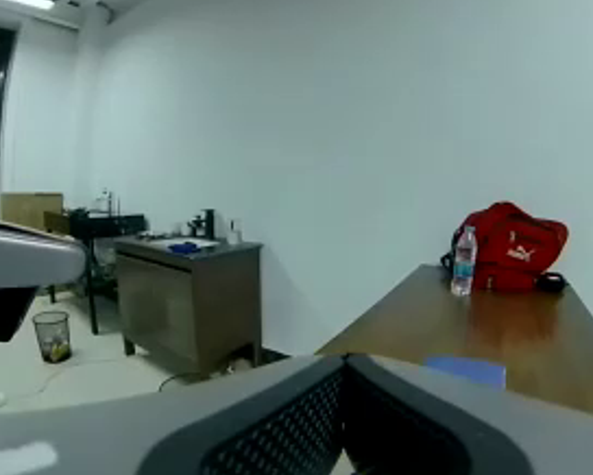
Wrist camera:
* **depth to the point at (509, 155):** 1.10 metres
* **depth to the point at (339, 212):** 1.55 metres
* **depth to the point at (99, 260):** 2.58 metres
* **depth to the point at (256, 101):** 1.76 metres
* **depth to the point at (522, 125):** 1.05 metres
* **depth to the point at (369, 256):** 1.49 metres
